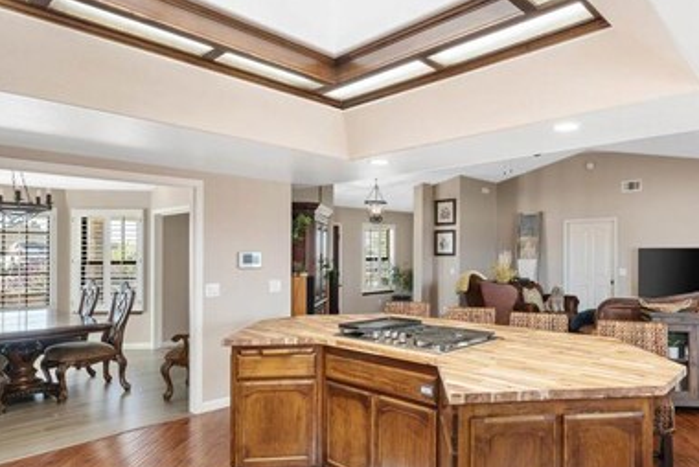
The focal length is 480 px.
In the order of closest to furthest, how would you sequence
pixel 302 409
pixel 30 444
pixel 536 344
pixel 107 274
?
pixel 536 344 < pixel 302 409 < pixel 30 444 < pixel 107 274

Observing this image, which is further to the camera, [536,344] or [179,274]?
[179,274]

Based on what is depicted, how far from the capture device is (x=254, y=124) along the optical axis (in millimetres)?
3518

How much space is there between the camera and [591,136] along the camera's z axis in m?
3.28

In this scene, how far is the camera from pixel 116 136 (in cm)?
356

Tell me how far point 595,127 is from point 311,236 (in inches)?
141

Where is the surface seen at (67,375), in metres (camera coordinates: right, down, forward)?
(-3.27, 1.74, 6.42)

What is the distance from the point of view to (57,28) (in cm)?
272

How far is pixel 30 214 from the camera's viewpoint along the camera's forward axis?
577 cm

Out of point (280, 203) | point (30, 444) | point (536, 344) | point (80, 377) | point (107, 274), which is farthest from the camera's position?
point (107, 274)

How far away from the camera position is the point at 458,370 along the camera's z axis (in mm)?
2055

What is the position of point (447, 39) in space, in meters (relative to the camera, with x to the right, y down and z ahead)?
(0.58, -1.09, 2.75)

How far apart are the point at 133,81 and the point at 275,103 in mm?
890

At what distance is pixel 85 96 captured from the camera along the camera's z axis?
113 inches

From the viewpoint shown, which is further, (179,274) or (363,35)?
(179,274)

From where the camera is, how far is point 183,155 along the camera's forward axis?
13.5ft

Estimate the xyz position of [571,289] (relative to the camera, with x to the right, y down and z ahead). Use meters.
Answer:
(4.23, 1.07, 8.53)

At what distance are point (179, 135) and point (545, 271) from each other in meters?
7.64

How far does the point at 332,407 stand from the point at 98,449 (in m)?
2.01

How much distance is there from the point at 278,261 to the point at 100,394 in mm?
2306

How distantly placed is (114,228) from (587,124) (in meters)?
7.21

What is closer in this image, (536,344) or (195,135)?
(536,344)

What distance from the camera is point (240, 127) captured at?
3460mm
